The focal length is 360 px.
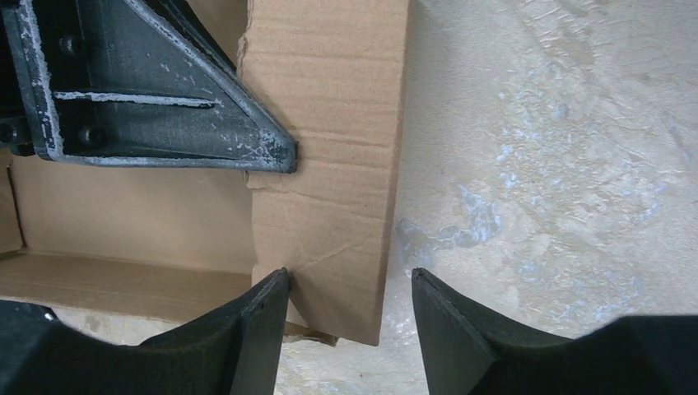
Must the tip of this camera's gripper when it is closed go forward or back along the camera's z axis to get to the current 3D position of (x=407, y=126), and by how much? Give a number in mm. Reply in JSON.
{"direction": "forward", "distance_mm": 41}

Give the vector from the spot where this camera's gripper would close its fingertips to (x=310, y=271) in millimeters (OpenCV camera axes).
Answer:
(-16, 2, -4)

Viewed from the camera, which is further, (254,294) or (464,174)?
(464,174)

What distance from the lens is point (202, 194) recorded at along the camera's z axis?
0.218 metres

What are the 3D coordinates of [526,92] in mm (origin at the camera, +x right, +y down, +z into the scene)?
(84, -54, 174)

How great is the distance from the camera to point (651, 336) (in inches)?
1.33

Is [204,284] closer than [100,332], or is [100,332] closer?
[204,284]

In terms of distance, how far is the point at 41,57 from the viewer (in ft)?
0.363

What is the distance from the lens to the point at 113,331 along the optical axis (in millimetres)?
255

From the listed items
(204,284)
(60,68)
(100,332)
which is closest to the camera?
(60,68)

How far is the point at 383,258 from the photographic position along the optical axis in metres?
0.136

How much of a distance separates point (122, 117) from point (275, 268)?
0.081 m

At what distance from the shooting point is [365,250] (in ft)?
0.448

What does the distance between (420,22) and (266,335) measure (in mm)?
161

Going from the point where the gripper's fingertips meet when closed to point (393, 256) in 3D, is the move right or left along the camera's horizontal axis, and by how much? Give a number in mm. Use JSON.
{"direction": "right", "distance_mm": 23}

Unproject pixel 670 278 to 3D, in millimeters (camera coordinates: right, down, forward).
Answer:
(153, 37, 172)

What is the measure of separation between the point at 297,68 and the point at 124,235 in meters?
0.185

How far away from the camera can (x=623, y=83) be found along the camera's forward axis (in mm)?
164

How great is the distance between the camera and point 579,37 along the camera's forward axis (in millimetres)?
166

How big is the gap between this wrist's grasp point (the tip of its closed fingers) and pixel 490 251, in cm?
8.4

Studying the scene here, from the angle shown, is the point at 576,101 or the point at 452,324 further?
the point at 576,101

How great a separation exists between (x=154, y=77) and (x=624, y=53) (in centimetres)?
20.0

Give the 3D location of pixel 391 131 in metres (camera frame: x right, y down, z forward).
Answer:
(0.013, -0.026, 0.128)

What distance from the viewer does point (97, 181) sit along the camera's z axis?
0.237 metres

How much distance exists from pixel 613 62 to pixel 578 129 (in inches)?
1.29

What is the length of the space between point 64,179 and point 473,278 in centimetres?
27.5

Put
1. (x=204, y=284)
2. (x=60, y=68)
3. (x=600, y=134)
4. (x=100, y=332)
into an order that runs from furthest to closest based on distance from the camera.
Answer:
(x=100, y=332), (x=204, y=284), (x=600, y=134), (x=60, y=68)
